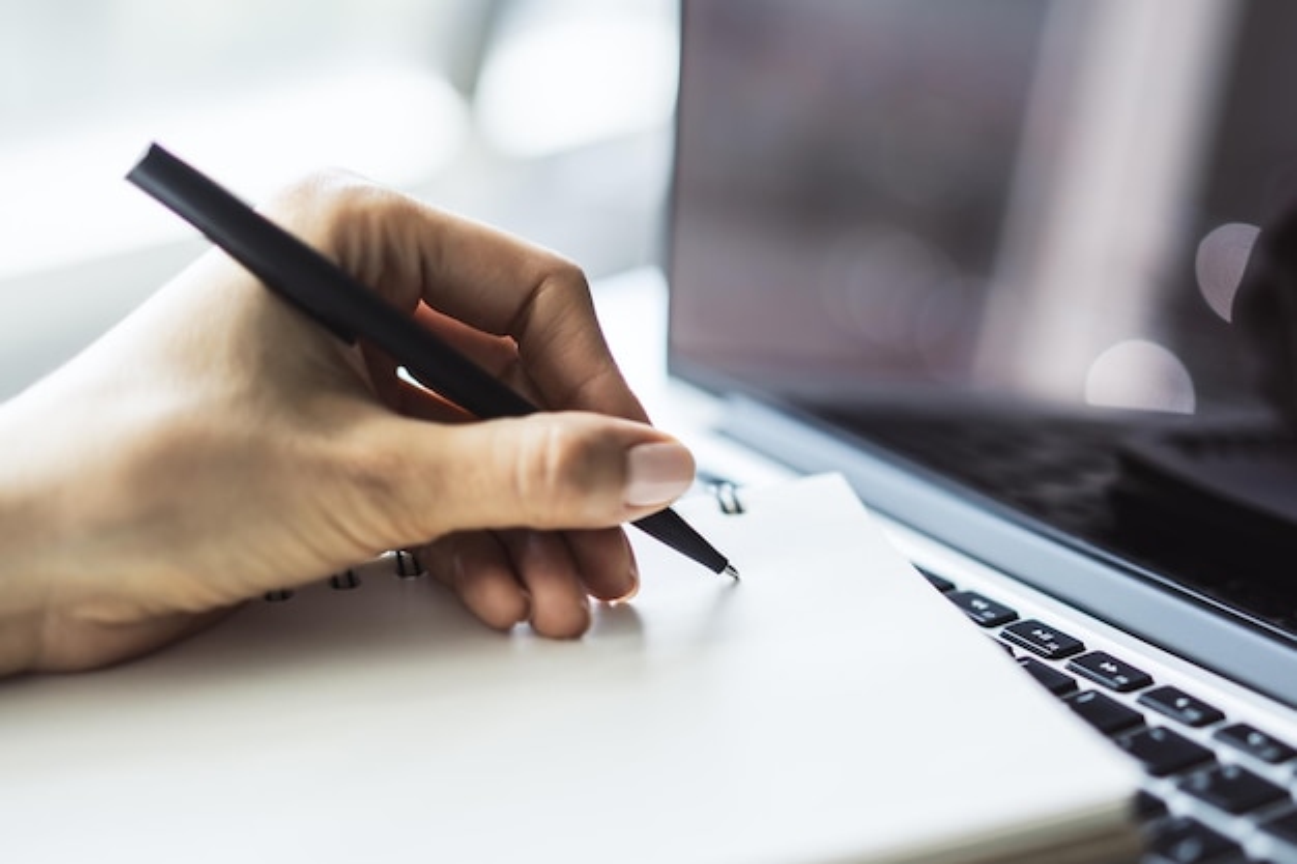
Query: Along whichever side is longest, how long is the keyboard key @ 1233,788?
Result: 17 millimeters.
Query: I'd like the distance from the camera to the black pen.
Result: 353 millimeters.
Query: Could you tell me how long the black pen is in the real world?
Result: 122 millimeters.
Query: To pick up the black pen, how wide is it across?
Result: 10 millimeters.
Query: Estimate how far from the lens the keyboard key @ 1233,788 is.
Result: 327 millimeters.
